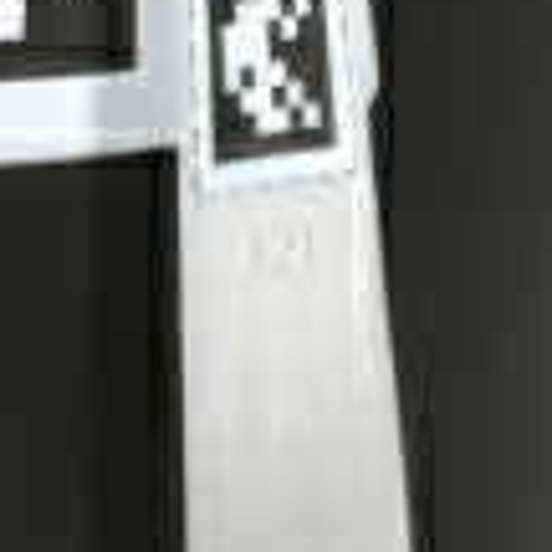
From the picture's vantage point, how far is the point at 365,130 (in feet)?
0.418

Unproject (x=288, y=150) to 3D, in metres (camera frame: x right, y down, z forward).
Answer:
(0.002, -0.011, 0.126)

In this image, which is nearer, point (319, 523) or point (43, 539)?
point (319, 523)

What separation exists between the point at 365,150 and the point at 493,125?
1.85 inches

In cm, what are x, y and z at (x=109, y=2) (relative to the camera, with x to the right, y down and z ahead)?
(-3.5, -3.3, 16.8)

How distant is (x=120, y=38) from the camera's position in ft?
0.545

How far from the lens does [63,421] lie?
5.76 inches

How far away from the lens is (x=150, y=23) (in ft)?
0.548

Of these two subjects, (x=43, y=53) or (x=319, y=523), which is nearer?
(x=319, y=523)

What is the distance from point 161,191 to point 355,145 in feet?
0.156

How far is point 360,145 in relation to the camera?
0.414 feet

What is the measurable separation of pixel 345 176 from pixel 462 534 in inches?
1.70

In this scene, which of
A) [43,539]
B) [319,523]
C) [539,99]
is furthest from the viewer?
[539,99]

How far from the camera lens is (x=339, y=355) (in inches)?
4.63

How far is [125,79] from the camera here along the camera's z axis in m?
0.164

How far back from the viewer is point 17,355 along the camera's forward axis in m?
0.149

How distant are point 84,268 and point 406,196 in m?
0.063

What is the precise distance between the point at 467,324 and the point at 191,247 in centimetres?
5.7

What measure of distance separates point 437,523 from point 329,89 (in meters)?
0.047

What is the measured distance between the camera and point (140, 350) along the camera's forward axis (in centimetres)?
15.0

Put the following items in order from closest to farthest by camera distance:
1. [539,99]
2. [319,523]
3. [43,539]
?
[319,523], [43,539], [539,99]

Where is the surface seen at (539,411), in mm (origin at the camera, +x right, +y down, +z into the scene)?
(47, 13, 148)

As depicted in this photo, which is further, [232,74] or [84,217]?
[84,217]
